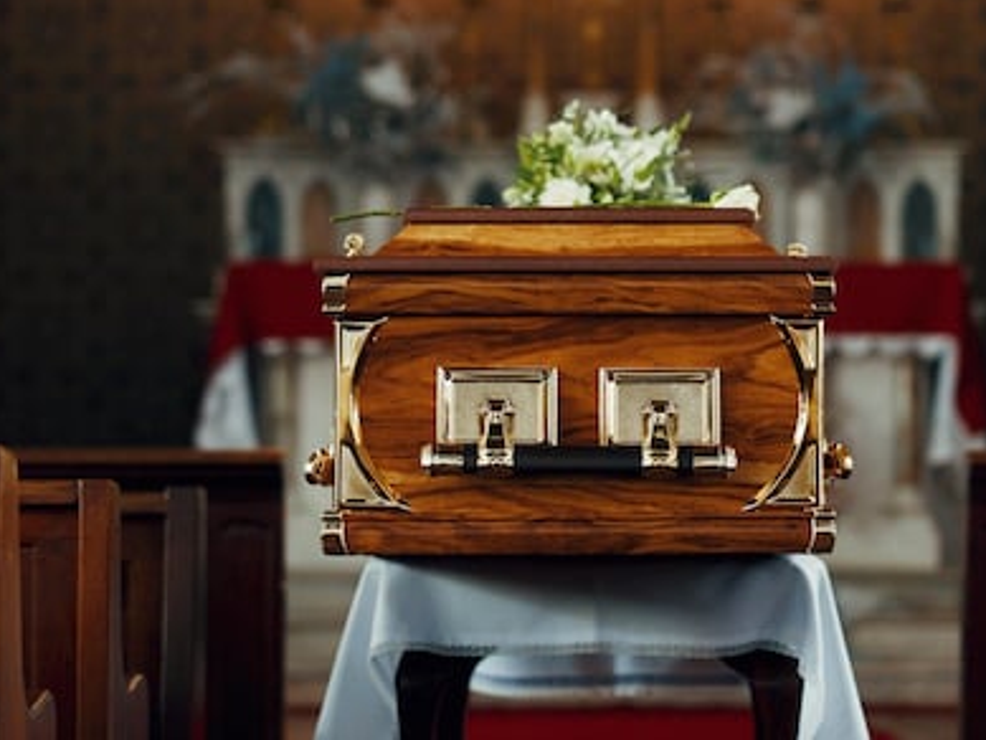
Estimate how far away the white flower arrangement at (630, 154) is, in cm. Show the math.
Edges: (502, 193), (760, 198)
Real size ≈ 40.2 cm
Size in the image = √((760 − 502)² + (198 − 193)²) = 258 px
Focal length ≈ 2580 px
Distance from the camera = focal length × real size / size in the image = 2580 × 40.2 / 258 = 402.0 cm
